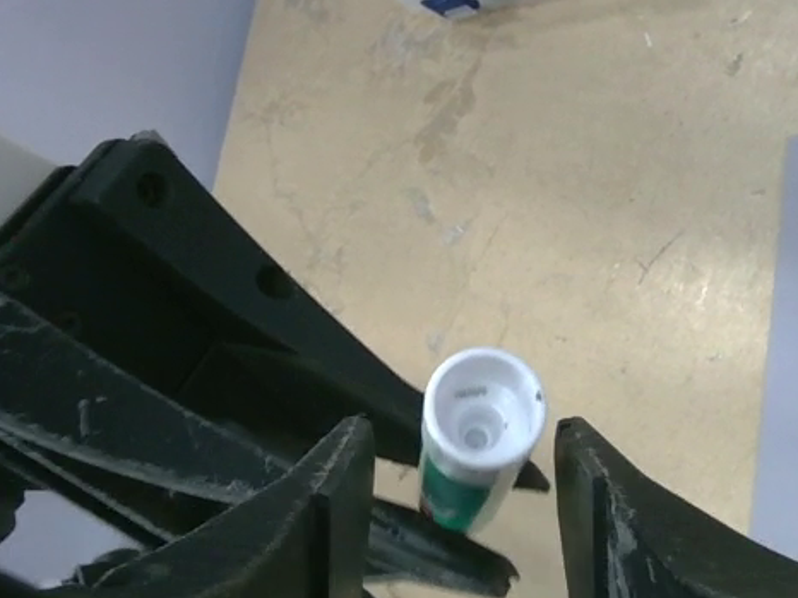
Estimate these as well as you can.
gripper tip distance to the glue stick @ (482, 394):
3 centimeters
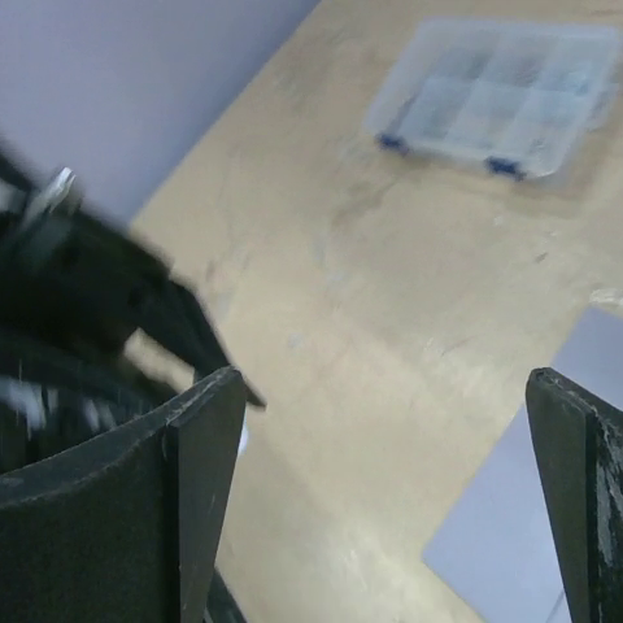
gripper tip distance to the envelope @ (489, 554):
27 centimeters
